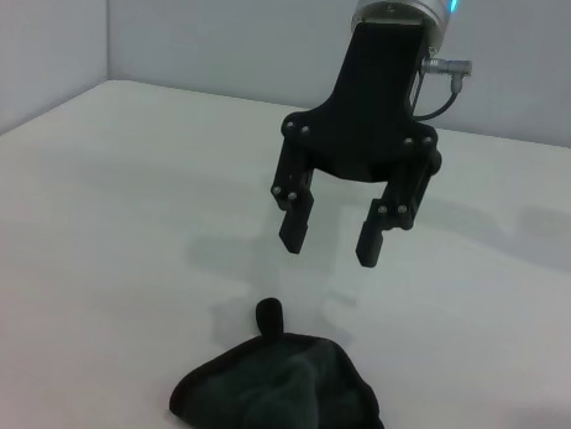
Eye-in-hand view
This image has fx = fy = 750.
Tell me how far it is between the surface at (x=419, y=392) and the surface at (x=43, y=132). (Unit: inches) ~19.4 in
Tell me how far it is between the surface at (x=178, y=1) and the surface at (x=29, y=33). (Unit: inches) ~8.2 in
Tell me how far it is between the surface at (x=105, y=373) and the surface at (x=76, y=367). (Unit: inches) ~0.7 in
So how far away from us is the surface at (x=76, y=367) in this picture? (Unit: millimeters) ~442 mm
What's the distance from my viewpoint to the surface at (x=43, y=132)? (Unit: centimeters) ~77.1 cm
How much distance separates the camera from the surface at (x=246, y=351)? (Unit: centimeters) ~45.8 cm
